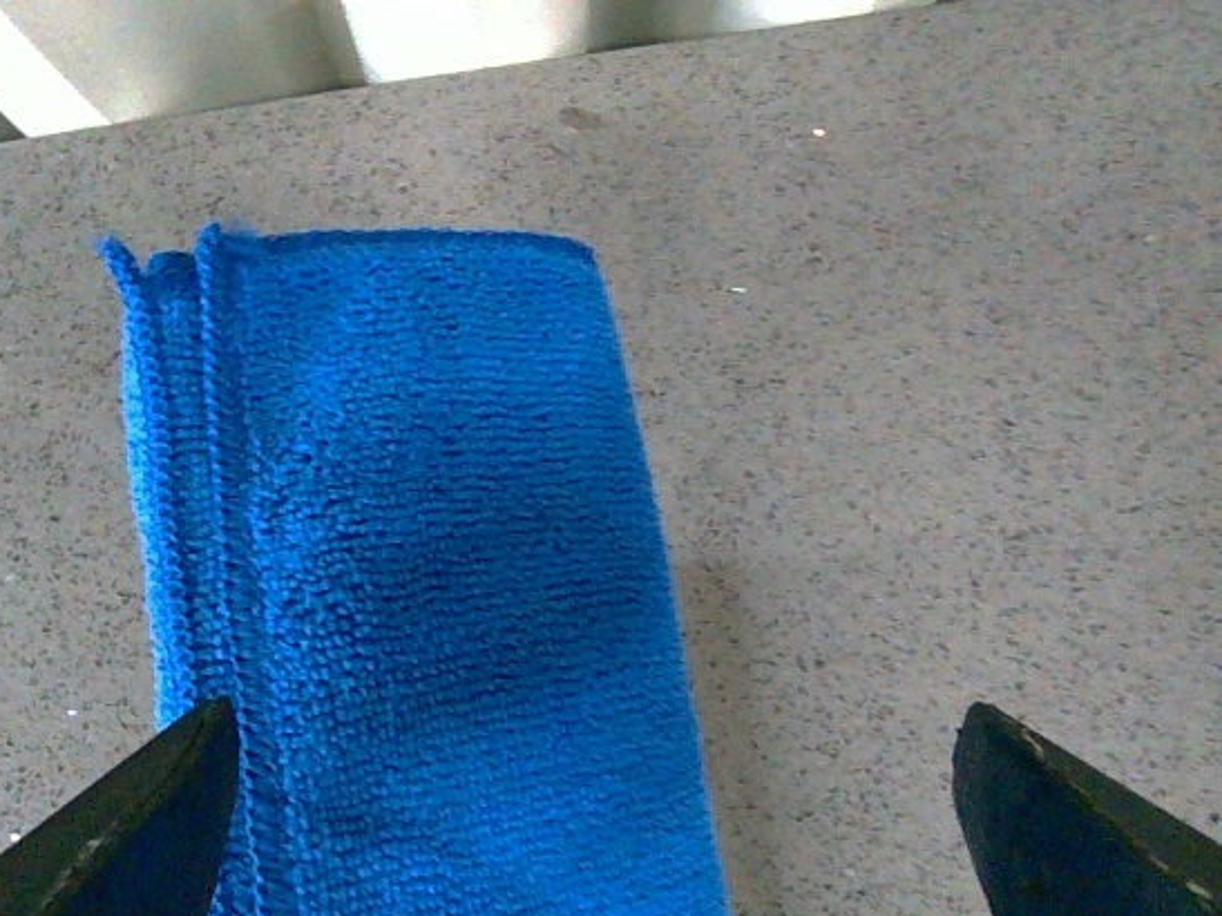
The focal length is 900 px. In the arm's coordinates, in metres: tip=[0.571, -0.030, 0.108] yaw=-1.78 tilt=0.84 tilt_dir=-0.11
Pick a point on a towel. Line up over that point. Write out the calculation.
Towel: pixel (430, 673)
Going straight down, the gripper lands at: (583, 765)
Gap right in the image ≈ -0.023 m
Gap up in the image ≈ 0.011 m
Image right, in the arm's axes = (cos(yaw), sin(yaw)) = (cos(-1.78), sin(-1.78)) = (-0.208, -0.978)
Image up, in the arm's axes = (-sin(yaw), cos(yaw)) = (0.978, -0.208)
Move = gap right × image right + gap up × image up = -0.023 × (-0.208, -0.978) + 0.011 × (0.978, -0.208) = (0.016, 0.020) m
Target = tip + move = (0.571, -0.030) + (0.016, 0.020) = (0.587, -0.010) m
Length of the move = √(0.016² + 0.020²) = 0.026 m
Lined up already (within 0.02 m)? 0.026 ≥ 0.02, so no
